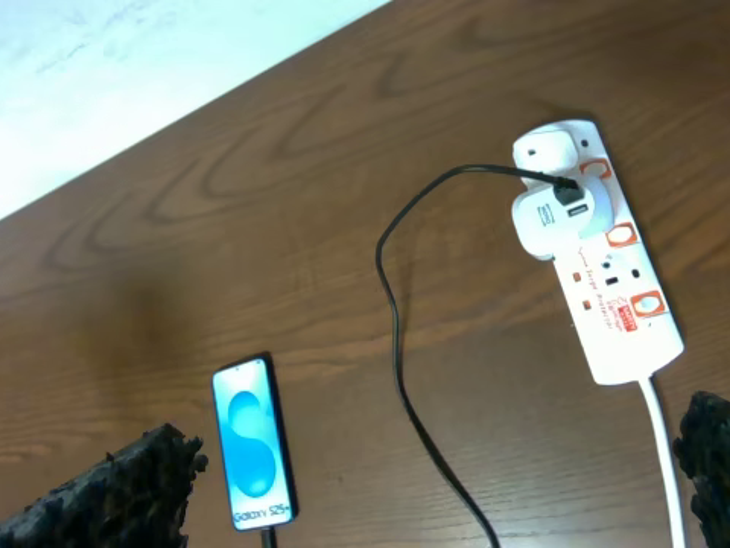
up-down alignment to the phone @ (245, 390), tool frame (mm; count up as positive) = -243
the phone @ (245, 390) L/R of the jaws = left
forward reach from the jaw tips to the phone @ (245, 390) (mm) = 328
